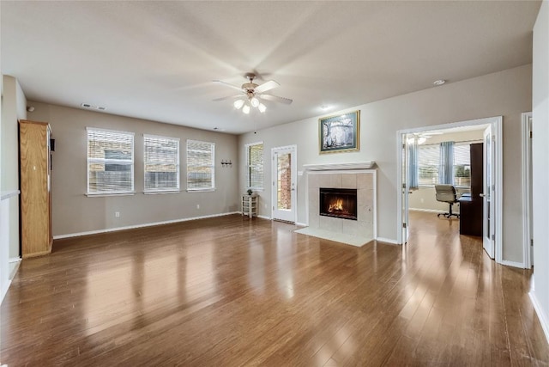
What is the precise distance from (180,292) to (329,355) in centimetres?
171

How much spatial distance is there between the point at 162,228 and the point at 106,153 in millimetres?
2175

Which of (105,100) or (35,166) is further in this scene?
(105,100)

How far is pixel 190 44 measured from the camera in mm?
2633

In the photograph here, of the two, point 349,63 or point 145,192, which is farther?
point 145,192

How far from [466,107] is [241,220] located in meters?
5.61

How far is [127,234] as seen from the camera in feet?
17.3

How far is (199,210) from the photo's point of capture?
7219 millimetres

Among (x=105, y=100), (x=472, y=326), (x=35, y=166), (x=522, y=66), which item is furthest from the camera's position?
(x=105, y=100)

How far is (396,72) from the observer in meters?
3.38

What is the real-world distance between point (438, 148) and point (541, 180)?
22.7 feet

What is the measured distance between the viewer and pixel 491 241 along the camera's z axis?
11.9 feet

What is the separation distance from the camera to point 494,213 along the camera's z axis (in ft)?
11.4

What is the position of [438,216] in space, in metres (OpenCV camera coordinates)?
(5.13, 1.02, 7.33)

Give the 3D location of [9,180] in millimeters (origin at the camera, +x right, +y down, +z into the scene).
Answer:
(-3888, -38, 3447)

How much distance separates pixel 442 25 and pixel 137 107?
5.32 metres

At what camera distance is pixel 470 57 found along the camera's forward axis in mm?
2965

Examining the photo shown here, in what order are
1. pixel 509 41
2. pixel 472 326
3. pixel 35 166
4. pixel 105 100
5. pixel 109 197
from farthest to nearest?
pixel 109 197 > pixel 105 100 > pixel 35 166 > pixel 509 41 > pixel 472 326

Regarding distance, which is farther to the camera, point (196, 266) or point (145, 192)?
point (145, 192)

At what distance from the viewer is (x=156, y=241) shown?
4645 mm

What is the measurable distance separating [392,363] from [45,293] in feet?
11.3

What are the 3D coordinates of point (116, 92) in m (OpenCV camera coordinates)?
(-2.77, -1.59, 4.11)

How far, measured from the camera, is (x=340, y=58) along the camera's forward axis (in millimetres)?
2947
